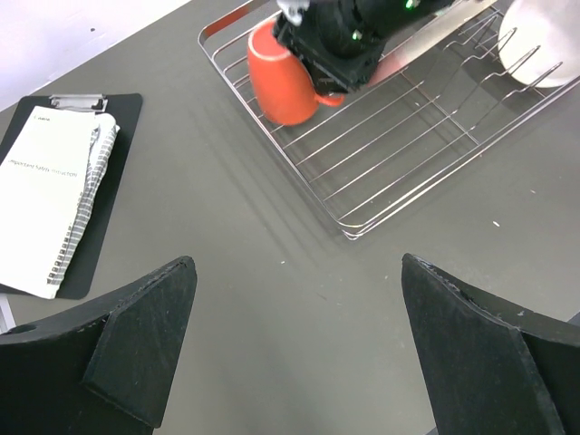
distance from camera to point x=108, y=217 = 47.1 centimetres
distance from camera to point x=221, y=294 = 41.6 centimetres
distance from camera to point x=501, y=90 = 46.4 centimetres
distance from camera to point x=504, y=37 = 42.7 centimetres
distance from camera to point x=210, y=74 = 53.5 centimetres
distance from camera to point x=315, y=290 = 40.4 centimetres
